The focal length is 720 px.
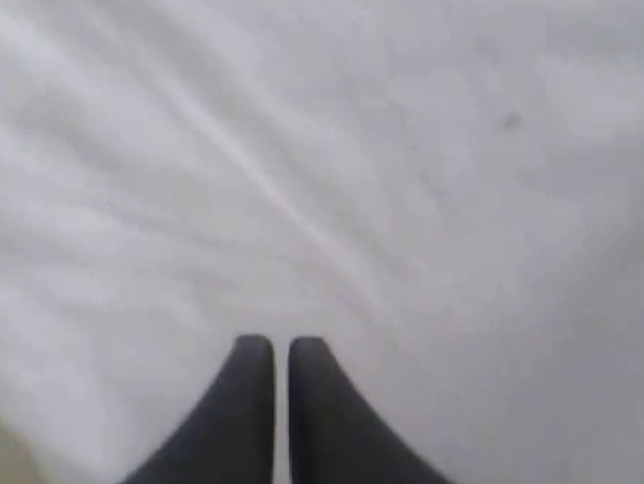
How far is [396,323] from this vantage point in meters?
0.18

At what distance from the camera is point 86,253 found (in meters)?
0.15

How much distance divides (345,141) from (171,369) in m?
0.07

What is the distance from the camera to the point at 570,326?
0.658ft

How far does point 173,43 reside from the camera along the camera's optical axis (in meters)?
0.16

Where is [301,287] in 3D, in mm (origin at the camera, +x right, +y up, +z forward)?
(-5, -11, 173)

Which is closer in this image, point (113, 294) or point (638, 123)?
point (113, 294)

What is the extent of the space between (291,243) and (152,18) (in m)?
0.06

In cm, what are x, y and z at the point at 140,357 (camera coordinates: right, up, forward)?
(-4.1, -2.6, 16.2)

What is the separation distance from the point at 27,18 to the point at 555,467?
175mm

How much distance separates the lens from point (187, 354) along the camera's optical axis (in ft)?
0.54

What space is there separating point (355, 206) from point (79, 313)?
0.225ft

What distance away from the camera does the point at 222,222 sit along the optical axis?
0.16 m

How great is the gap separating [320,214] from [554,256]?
0.221ft

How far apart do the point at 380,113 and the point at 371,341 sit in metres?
0.06

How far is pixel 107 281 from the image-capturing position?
0.16 m

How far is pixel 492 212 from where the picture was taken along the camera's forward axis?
188 mm

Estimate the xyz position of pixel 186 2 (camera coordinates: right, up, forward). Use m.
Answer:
(-0.029, 0.052, 0.155)

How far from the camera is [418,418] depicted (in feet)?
0.61
